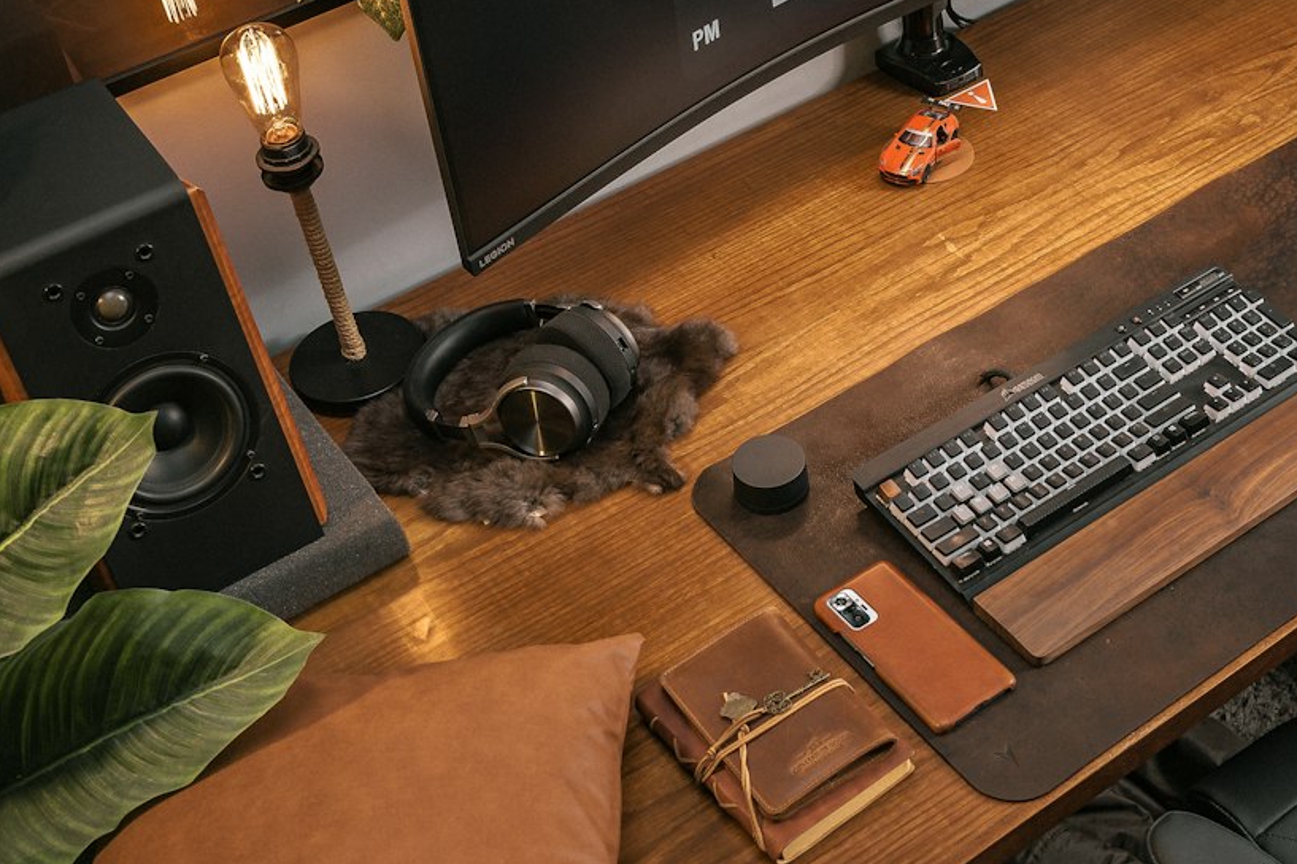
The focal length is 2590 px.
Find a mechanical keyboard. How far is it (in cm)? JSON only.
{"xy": [1089, 426], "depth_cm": 190.9}
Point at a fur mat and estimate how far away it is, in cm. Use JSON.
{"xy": [531, 477], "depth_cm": 192.3}
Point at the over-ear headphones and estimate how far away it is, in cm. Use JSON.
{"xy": [538, 378], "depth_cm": 189.9}
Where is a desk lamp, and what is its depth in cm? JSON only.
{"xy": [294, 175], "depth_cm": 188.2}
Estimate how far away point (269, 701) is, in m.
1.637
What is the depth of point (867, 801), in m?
1.704
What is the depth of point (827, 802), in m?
1.699
